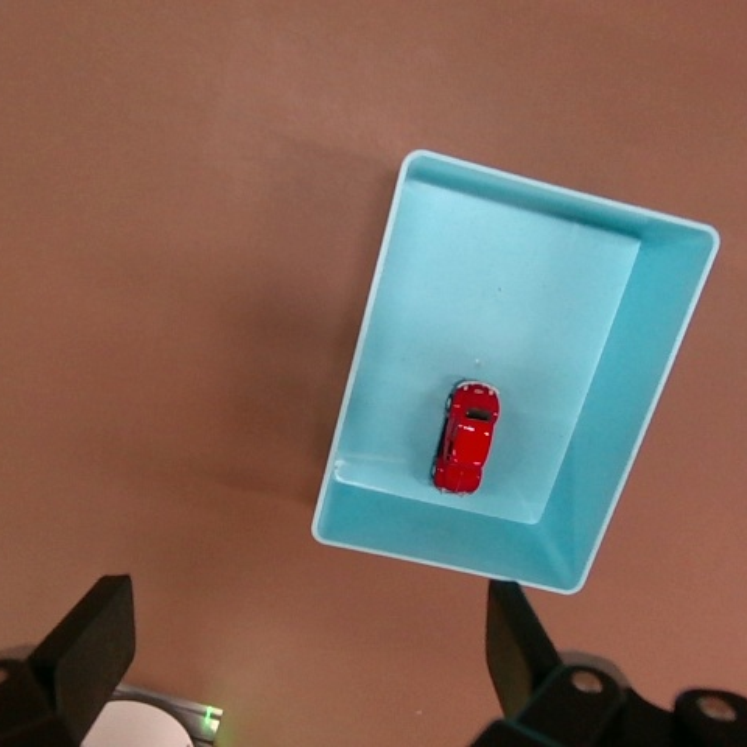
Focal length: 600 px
1. How far away is the glossy red toy from the hand's fingertips, in mm? Number only.
394
2. wrist view, fingers at the blue box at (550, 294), up or down?
up
3. Do we move right or left to line up with the blue box?
right
4. What forward distance along the approach axis separates the fingertips from the blue box, in mm? Number only.
390
